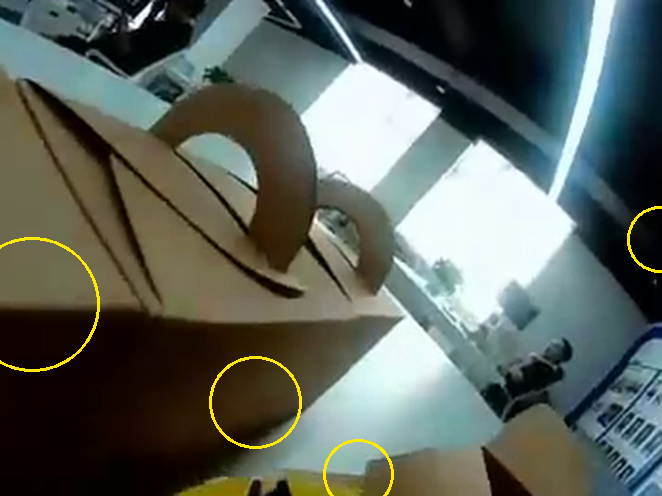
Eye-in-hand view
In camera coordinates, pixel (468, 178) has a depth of 473 cm.
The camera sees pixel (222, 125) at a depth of 10 cm.
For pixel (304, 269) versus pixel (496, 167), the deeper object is pixel (496, 167).
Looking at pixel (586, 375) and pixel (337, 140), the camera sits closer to pixel (586, 375).
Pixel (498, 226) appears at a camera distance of 457 cm.
